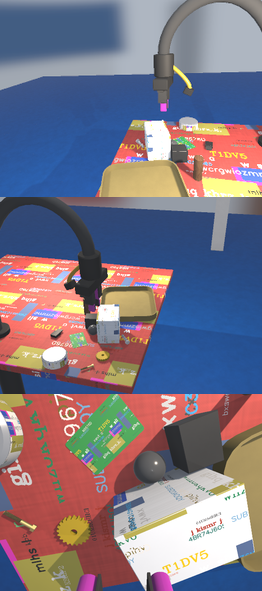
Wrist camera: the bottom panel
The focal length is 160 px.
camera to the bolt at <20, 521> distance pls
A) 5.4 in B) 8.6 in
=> B)
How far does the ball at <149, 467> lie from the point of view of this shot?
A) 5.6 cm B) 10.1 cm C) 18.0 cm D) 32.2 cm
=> C)
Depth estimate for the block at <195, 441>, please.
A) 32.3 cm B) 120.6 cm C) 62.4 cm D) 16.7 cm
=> D)
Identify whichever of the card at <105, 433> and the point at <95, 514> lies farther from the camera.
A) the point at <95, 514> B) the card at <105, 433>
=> A)
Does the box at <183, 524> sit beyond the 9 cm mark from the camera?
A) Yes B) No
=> A)
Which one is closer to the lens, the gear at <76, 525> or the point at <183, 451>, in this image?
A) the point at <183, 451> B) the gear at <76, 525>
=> A)
